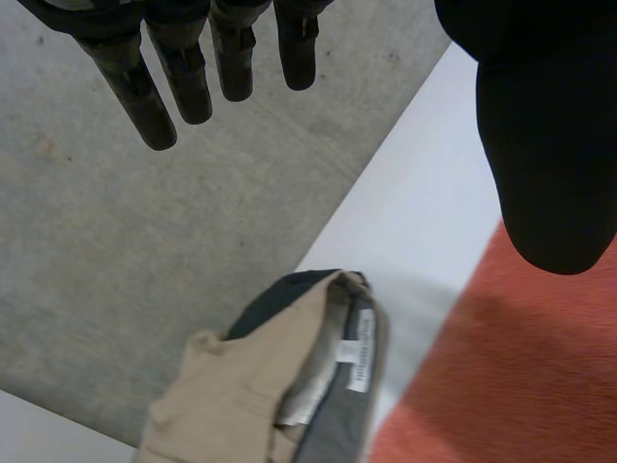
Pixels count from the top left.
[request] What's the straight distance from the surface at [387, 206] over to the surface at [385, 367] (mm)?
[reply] 237
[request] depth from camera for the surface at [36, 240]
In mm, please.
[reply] 542
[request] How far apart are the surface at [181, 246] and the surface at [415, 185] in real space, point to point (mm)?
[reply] 365
